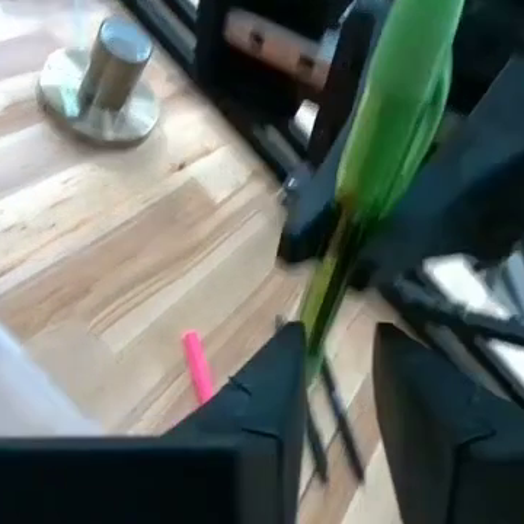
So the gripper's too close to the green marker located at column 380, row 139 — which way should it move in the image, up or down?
down
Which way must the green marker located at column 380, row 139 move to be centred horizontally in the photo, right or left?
left
